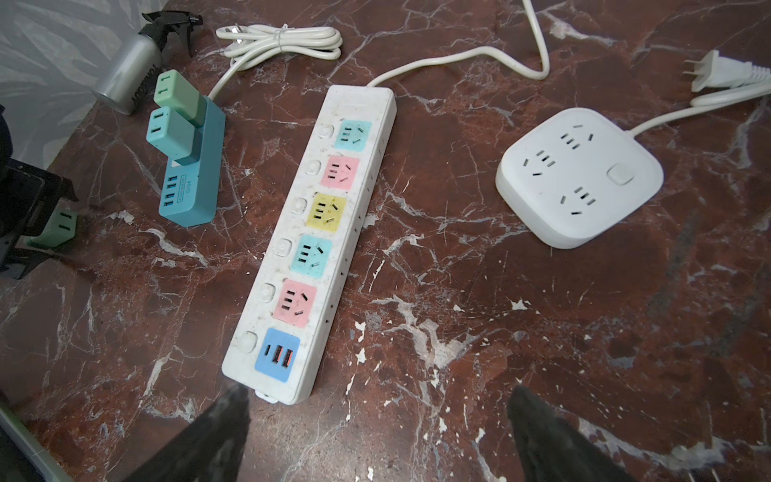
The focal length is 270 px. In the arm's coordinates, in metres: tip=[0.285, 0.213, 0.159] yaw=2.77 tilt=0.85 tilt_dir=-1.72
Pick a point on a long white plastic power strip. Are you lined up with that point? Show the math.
Long white plastic power strip: pixel (308, 242)
Where the gripper would land if lowered straight down: (414, 370)
Error right in the image ≈ -0.092 m
Error up in the image ≈ 0.106 m
Image right, in the arm's axes = (cos(yaw), sin(yaw)) = (cos(2.77), sin(2.77)) = (-0.932, 0.363)
Image up, in the arm's axes = (-sin(yaw), cos(yaw)) = (-0.363, -0.932)
Move = error right × image right + error up × image up = -0.092 × (-0.932, 0.363) + 0.106 × (-0.363, -0.932) = (0.047, -0.132) m
New position = tip + move = (0.285, 0.213) + (0.047, -0.132) = (0.332, 0.081) m
Length of the move = √(0.047² + (-0.132)²) = 0.140 m
Lined up (within 0.02 m)? 0.140 ≥ 0.02, so no
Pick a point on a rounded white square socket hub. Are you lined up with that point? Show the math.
Rounded white square socket hub: pixel (579, 175)
Where the gripper would land if lowered straight down: (414, 370)
Error right in the image ≈ 0.145 m
Error up in the image ≈ 0.140 m
Image right, in the arm's axes = (cos(yaw), sin(yaw)) = (cos(2.77), sin(2.77)) = (-0.932, 0.363)
Image up, in the arm's axes = (-sin(yaw), cos(yaw)) = (-0.363, -0.932)
Move = error right × image right + error up × image up = 0.145 × (-0.932, 0.363) + 0.140 × (-0.363, -0.932) = (-0.186, -0.078) m
New position = tip + move = (0.285, 0.213) + (-0.186, -0.078) = (0.099, 0.135) m
Length of the move = √((-0.186)² + (-0.078)²) = 0.202 m
Lined up (within 0.02 m)? 0.202 ≥ 0.02, so no
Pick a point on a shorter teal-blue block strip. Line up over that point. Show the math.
Shorter teal-blue block strip: pixel (191, 167)
Where the gripper would land if lowered straight down: (414, 370)
Error right in the image ≈ -0.248 m
Error up in the image ≈ 0.206 m
Image right, in the arm's axes = (cos(yaw), sin(yaw)) = (cos(2.77), sin(2.77)) = (-0.932, 0.363)
Image up, in the arm's axes = (-sin(yaw), cos(yaw)) = (-0.363, -0.932)
Move = error right × image right + error up × image up = -0.248 × (-0.932, 0.363) + 0.206 × (-0.363, -0.932) = (0.156, -0.282) m
New position = tip + move = (0.285, 0.213) + (0.156, -0.282) = (0.441, -0.069) m
Length of the move = √(0.156² + (-0.282)²) = 0.322 m
Lined up to begin with (within 0.02 m)? 0.322 ≥ 0.02, so no
